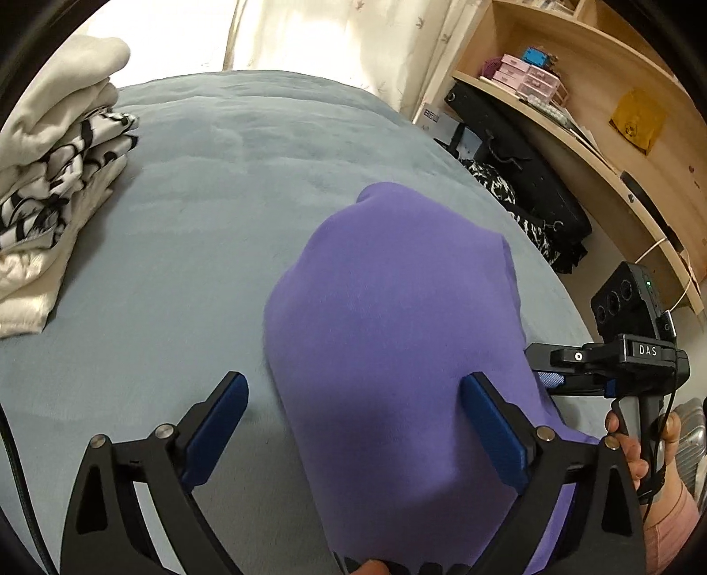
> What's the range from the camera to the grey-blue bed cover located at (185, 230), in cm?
From the lens, the grey-blue bed cover located at (185, 230) is about 23.4cm away.
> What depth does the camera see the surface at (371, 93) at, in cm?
From the lens, the surface at (371, 93) is about 83.9cm away.
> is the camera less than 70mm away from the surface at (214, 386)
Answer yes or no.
no
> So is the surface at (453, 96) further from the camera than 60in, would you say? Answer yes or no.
no
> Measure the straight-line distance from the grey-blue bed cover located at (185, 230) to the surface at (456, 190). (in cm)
The distance separating the grey-blue bed cover located at (185, 230) and the surface at (456, 190) is roughly 47.3cm.
